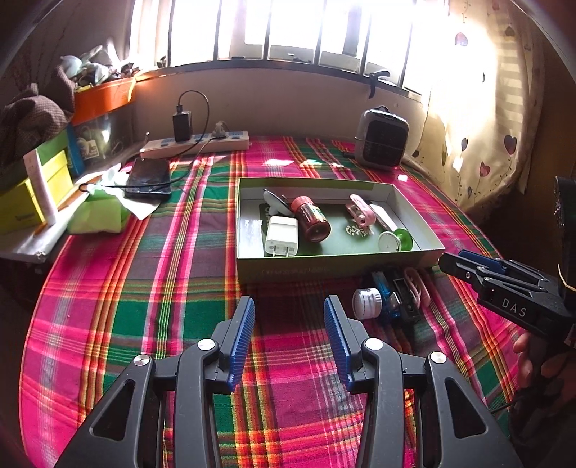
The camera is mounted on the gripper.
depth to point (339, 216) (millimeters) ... 298
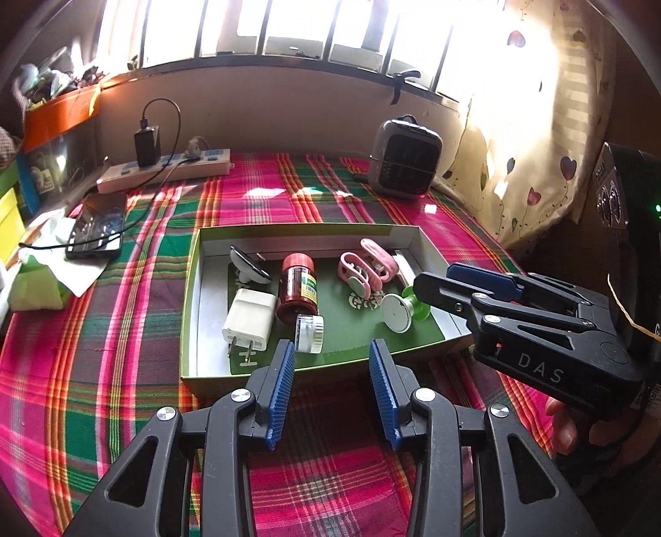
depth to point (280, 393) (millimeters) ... 86
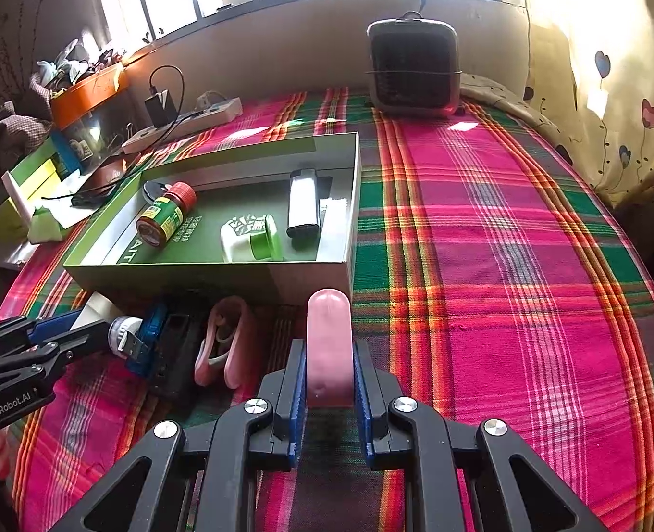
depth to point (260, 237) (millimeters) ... 168
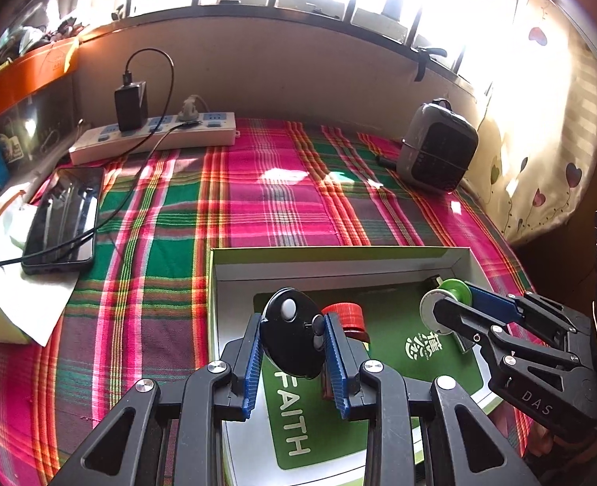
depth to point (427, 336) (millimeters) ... 170
